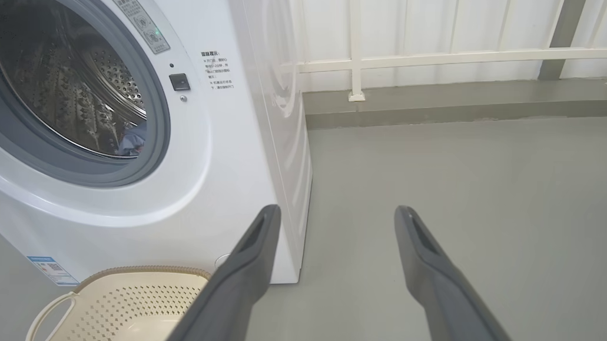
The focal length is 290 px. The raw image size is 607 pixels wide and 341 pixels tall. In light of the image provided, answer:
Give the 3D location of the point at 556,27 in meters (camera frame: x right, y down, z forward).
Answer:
(1.023, -0.586, 1.103)

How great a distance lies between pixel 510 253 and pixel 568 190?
0.335 metres

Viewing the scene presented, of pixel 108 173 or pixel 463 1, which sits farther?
pixel 463 1

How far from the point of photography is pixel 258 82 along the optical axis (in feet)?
1.365

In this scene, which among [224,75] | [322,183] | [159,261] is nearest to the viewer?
[224,75]

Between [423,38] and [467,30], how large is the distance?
17.5 cm

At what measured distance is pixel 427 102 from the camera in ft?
4.011

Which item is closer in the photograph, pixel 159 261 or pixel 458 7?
pixel 159 261

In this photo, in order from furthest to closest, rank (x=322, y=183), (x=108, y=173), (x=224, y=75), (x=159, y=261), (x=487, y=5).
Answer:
1. (x=487, y=5)
2. (x=322, y=183)
3. (x=159, y=261)
4. (x=108, y=173)
5. (x=224, y=75)

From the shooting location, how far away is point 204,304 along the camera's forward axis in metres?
0.068

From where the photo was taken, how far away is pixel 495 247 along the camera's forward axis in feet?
2.131

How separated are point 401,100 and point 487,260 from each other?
815mm

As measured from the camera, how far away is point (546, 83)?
1.217 m

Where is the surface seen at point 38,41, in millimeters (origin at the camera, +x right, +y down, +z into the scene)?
(-576, -281, 673)

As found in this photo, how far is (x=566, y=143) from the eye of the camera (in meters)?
0.946

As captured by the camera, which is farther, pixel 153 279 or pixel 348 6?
pixel 348 6

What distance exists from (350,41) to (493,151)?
70.0 centimetres

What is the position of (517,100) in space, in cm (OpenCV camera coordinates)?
(86.8, -28.7, 111.9)

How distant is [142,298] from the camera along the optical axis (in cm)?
61.9

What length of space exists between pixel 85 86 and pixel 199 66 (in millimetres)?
569

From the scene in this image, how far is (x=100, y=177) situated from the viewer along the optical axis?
530mm

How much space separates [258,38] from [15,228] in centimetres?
62.4

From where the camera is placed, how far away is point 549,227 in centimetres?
67.0
